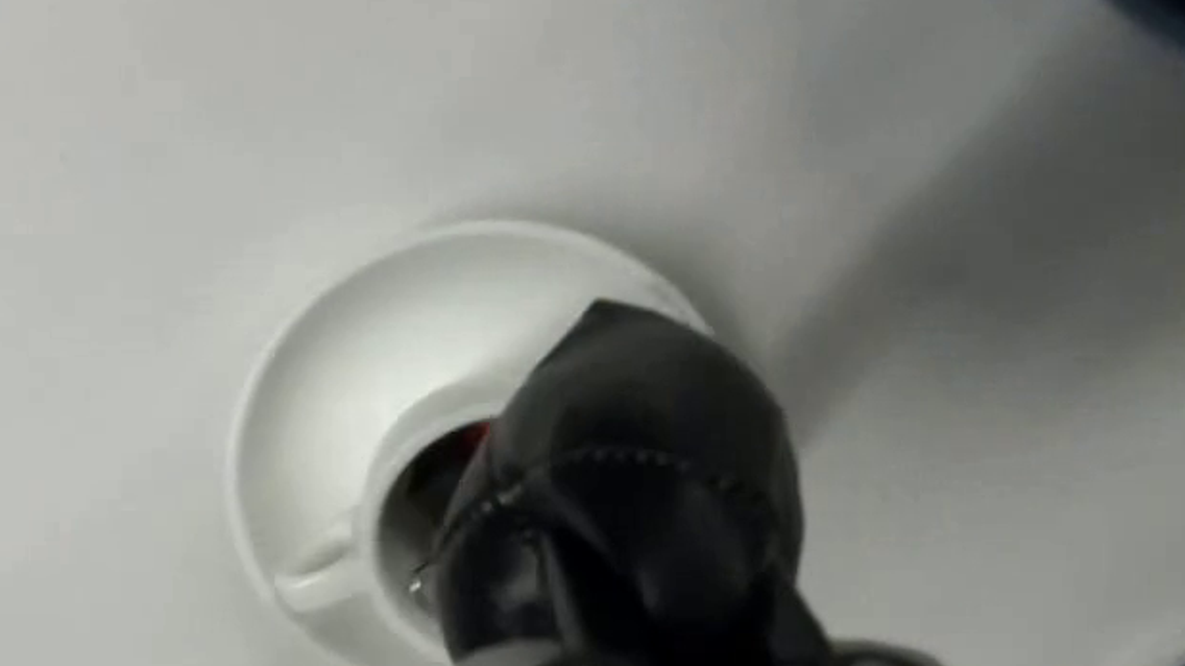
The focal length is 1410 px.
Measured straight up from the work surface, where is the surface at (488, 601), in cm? It's 16.6cm up.
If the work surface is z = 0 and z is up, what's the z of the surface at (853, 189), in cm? It's 0.0cm up.
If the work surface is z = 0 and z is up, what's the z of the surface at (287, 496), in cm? It's 1.8cm up.
